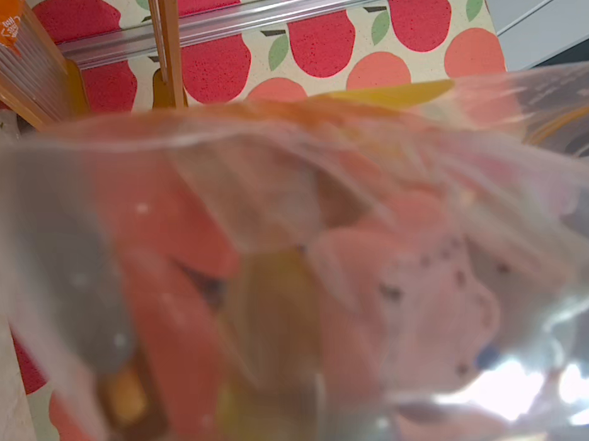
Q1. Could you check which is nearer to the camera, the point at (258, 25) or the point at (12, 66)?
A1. the point at (12, 66)

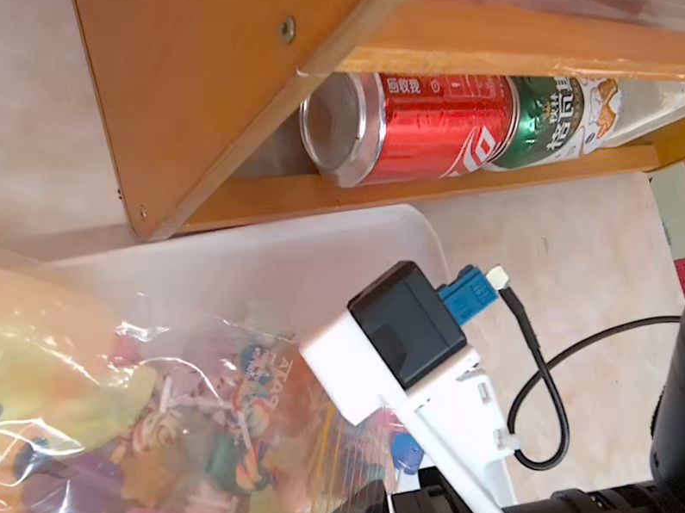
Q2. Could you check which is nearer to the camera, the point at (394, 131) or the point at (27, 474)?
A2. the point at (27, 474)

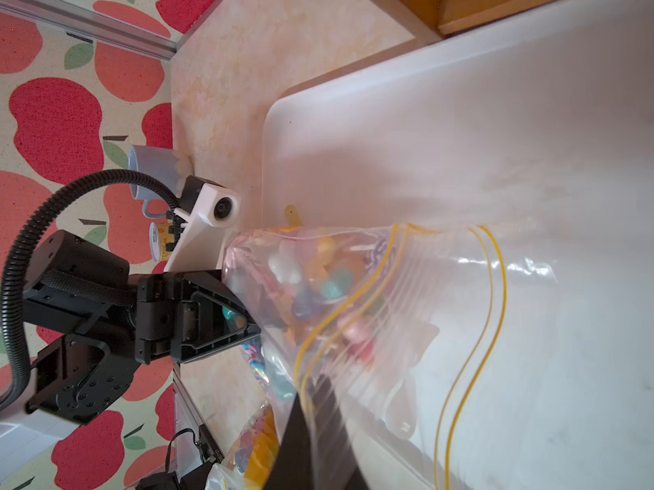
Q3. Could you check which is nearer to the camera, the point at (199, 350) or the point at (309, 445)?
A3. the point at (309, 445)

